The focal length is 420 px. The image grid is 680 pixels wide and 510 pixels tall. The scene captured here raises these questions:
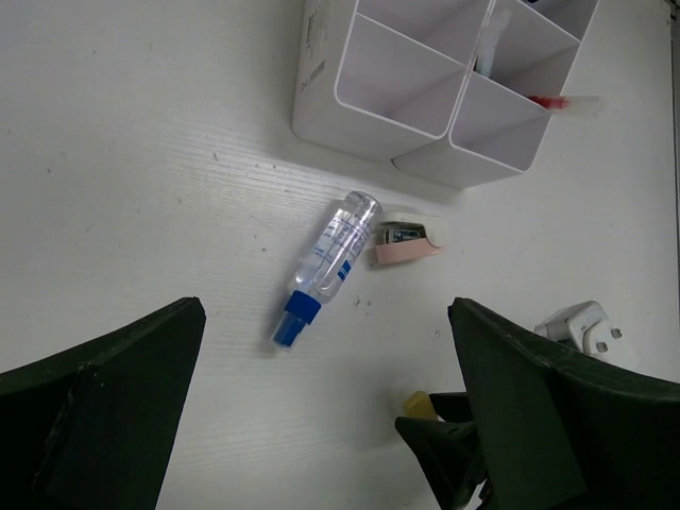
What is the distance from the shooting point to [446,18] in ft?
1.010

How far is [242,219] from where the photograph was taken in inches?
11.60

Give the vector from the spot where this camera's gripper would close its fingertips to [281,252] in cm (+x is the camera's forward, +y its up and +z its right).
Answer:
(15.8, 2.3, -4.0)

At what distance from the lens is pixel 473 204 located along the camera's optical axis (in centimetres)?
40.9

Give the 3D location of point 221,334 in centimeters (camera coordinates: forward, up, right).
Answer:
(28.1, -5.0, -8.2)

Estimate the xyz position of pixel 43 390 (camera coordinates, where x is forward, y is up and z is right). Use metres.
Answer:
(0.071, -0.022, -0.052)

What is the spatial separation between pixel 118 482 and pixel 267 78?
287mm

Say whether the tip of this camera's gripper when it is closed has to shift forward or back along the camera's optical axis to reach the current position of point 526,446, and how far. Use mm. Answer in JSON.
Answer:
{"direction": "back", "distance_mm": 58}

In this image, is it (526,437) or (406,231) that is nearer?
(526,437)

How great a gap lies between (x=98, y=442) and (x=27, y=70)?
0.819 ft

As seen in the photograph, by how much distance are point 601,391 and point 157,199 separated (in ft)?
0.871

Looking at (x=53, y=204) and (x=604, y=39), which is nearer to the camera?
(x=53, y=204)

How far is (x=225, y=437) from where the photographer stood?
0.911 feet

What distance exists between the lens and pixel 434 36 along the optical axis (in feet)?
1.053

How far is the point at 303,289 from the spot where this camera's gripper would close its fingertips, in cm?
14.2

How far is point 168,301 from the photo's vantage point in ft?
0.875

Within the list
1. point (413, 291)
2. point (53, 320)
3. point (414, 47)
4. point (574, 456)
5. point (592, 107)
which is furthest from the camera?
point (413, 291)

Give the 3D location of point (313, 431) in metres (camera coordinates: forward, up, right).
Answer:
(0.309, -0.128, -0.022)

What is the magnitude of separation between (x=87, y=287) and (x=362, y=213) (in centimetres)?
18.5

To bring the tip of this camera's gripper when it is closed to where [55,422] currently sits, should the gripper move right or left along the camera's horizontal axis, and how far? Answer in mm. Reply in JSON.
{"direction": "left", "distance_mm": 46}

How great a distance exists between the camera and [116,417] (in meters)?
0.093

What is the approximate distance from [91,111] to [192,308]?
0.187 meters

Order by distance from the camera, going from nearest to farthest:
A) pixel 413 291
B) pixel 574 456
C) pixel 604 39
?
1. pixel 574 456
2. pixel 413 291
3. pixel 604 39

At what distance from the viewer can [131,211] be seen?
0.259 metres

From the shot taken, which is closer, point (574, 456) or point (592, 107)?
point (574, 456)

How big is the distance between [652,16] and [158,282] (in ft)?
2.617

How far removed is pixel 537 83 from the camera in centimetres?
34.8
